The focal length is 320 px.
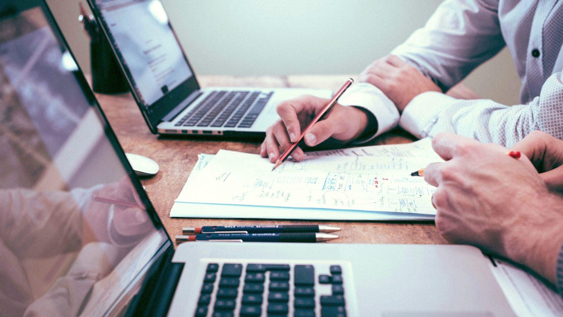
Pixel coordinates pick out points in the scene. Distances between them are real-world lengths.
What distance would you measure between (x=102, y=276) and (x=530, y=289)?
0.40 metres

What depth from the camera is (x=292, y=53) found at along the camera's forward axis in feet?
6.35

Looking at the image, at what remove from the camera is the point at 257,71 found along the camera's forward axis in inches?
79.0

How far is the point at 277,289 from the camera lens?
0.29 metres

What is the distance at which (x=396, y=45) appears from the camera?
6.02 ft

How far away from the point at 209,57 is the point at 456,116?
1.65 m

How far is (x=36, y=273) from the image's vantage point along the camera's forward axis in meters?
0.23

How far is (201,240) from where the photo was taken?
15.3 inches

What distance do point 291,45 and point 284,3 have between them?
233mm

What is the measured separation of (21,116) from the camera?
9.5 inches

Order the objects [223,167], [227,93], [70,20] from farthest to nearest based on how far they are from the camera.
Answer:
[70,20]
[227,93]
[223,167]

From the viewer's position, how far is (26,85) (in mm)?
250

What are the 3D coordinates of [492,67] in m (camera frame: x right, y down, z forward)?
(1.17, -0.50, 1.76)

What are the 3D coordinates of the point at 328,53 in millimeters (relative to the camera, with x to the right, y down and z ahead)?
(284, -634, 1920)

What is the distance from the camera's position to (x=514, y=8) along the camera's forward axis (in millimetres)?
771

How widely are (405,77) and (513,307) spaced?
622mm

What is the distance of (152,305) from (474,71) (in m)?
2.05

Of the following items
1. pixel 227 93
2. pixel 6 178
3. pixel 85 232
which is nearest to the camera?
pixel 6 178

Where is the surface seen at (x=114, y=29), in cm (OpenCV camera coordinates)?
(-34, -26, 65)

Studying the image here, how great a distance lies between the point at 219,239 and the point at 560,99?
566 mm

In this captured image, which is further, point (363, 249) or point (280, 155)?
point (280, 155)

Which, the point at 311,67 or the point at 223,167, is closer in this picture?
the point at 223,167
